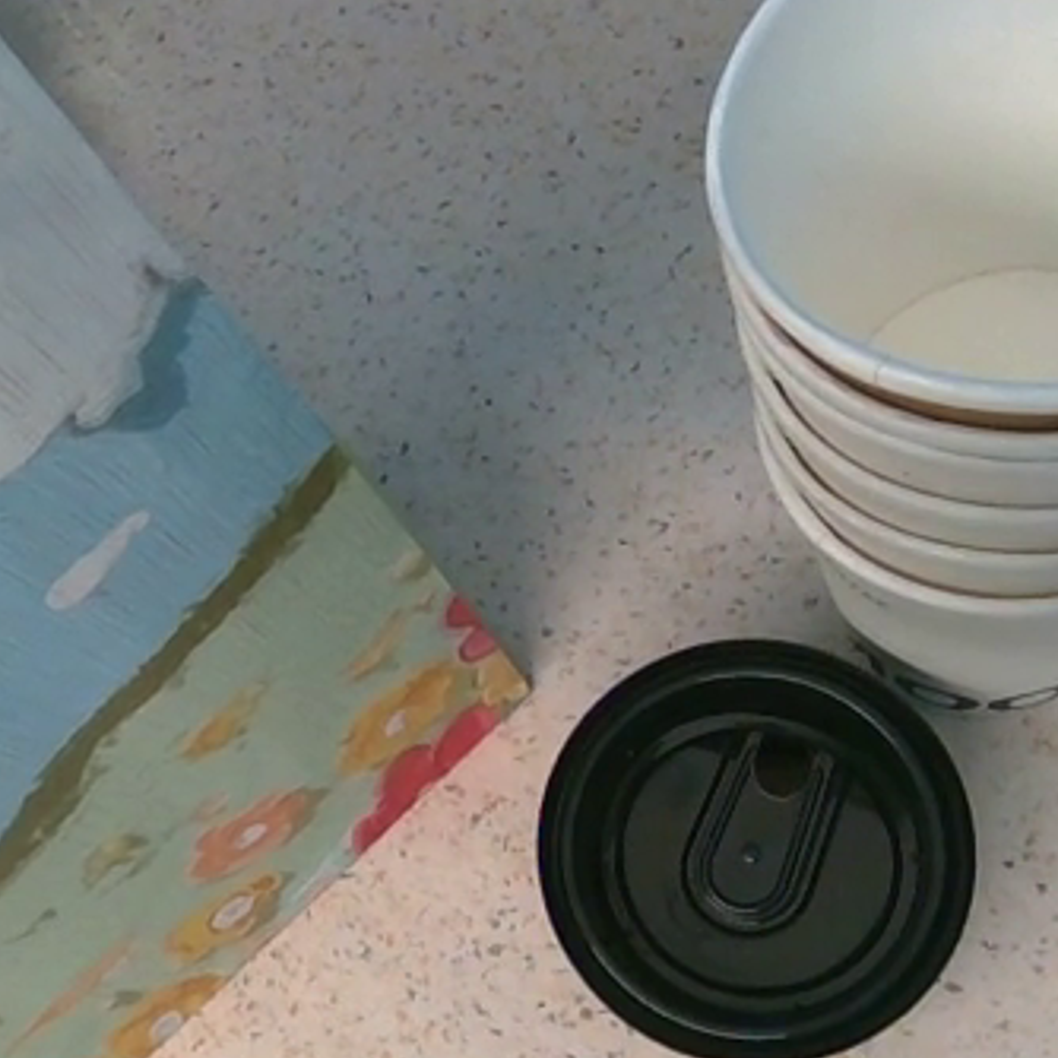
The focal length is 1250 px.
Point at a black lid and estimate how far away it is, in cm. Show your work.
Location: (755, 853)
Opposite edges: (540, 852), (974, 852)
Span in pixels = 974 - 540 = 434 px
Real span ≈ 8.8 cm
Depth = focal length · real span / span in pixels = 1250 · 8.8 / 434 = 25.3 cm
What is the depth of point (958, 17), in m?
0.185
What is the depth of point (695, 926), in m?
0.277
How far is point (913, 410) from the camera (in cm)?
16.1
